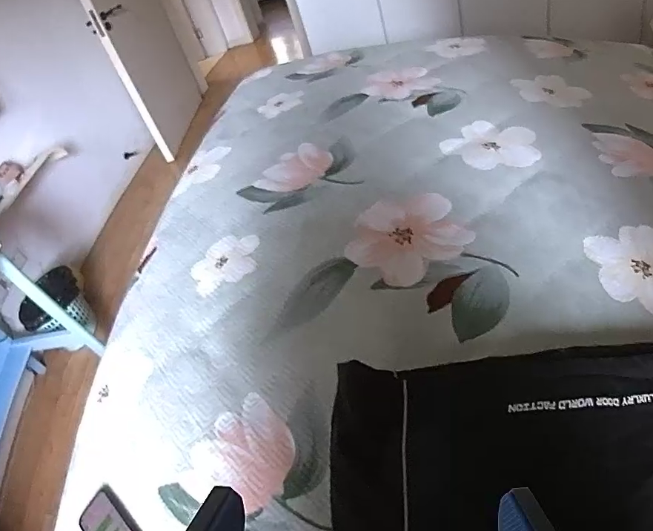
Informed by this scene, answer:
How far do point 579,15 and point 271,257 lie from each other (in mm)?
2034

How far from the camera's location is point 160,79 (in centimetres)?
253.6

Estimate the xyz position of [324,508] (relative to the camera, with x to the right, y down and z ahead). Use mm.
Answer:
(-7, 292, 500)

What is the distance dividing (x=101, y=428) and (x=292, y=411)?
352 millimetres

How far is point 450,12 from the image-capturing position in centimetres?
193.5

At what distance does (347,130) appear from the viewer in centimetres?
104.7

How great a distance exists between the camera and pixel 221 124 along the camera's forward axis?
127.1 cm

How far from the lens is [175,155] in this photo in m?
2.58

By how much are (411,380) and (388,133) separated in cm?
67.0

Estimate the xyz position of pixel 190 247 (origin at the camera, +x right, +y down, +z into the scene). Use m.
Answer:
(-0.274, -0.045, 0.904)

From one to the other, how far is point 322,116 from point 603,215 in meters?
0.71

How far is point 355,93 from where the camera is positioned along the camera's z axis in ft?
3.88

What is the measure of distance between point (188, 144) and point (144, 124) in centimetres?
31.5

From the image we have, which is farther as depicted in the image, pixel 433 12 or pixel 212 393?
pixel 433 12

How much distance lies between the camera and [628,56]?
45.70 inches

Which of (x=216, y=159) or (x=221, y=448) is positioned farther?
(x=216, y=159)

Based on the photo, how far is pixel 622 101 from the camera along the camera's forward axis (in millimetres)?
961

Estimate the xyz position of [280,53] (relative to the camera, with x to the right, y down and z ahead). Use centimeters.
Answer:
(-40.6, -175.7, 347.6)

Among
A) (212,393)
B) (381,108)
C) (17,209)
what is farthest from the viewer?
(17,209)

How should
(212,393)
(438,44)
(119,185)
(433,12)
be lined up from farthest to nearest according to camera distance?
(119,185) → (433,12) → (438,44) → (212,393)

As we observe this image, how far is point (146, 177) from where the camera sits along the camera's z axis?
97.75 inches

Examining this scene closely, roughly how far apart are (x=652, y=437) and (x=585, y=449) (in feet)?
0.27

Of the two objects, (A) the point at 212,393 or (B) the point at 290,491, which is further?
(A) the point at 212,393
